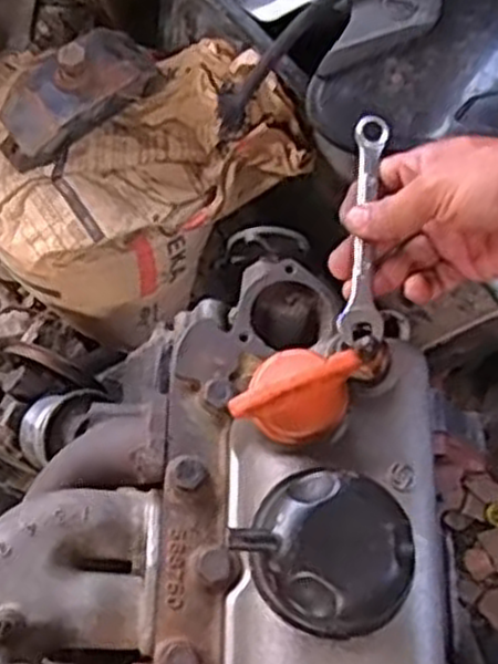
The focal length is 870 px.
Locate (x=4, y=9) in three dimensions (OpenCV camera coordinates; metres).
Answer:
(-0.344, -0.454, 1.206)

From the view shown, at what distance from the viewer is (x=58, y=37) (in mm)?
1234

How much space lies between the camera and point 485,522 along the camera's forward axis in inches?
44.49

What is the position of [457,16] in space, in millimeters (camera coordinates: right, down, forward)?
(183, -280, 789)

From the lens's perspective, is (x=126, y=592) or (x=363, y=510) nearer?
(x=363, y=510)

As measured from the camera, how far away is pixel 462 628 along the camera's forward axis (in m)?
1.04

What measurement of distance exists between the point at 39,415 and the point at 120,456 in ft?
1.06

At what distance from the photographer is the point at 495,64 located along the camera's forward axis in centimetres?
80.2

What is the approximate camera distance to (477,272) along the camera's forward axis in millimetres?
507

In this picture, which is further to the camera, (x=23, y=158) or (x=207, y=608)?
(x=23, y=158)

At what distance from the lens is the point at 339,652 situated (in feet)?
1.49

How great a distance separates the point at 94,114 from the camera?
2.969ft

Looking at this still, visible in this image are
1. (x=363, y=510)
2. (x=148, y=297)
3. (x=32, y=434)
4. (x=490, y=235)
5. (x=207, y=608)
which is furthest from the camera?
(x=148, y=297)

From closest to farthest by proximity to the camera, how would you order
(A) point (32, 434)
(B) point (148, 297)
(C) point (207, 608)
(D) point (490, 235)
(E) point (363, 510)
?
(E) point (363, 510) < (D) point (490, 235) < (C) point (207, 608) < (A) point (32, 434) < (B) point (148, 297)

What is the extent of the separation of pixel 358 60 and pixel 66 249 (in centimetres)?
34.6

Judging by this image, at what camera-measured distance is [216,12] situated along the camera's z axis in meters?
0.87

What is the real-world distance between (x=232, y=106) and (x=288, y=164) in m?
0.12

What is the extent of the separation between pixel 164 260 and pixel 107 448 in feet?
1.32

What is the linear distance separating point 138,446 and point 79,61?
453mm

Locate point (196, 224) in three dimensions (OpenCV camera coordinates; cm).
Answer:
(-5.9, -11.8, 95.7)

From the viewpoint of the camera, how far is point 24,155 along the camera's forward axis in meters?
0.94

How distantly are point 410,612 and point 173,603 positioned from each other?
151mm

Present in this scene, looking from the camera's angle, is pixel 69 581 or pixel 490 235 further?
pixel 69 581
